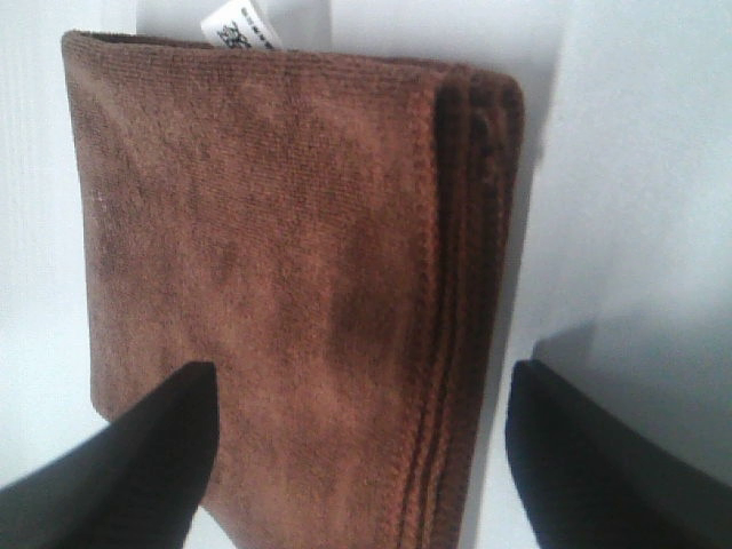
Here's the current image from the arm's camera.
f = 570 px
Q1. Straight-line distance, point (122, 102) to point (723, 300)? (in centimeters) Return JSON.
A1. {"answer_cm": 16.4}

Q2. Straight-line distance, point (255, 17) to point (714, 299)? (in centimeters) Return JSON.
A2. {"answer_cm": 12.7}

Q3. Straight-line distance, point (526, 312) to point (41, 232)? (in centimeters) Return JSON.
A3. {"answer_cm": 28.3}

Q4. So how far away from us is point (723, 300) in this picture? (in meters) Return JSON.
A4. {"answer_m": 0.100}

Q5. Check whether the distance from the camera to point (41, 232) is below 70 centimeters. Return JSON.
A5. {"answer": true}

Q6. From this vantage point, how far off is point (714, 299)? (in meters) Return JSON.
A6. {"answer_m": 0.101}

